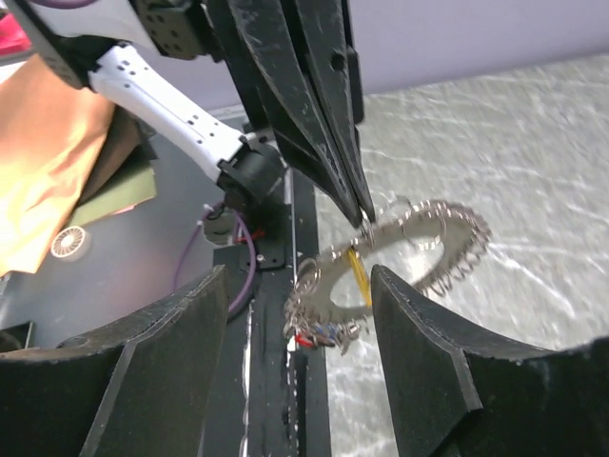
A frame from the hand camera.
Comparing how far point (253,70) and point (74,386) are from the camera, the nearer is point (74,386).
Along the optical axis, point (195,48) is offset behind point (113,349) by 22 centimeters.
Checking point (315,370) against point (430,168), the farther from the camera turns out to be point (430,168).
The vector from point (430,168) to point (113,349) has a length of 60 centimeters.
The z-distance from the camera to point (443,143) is 64 centimeters.
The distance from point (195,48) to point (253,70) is 12 centimeters.
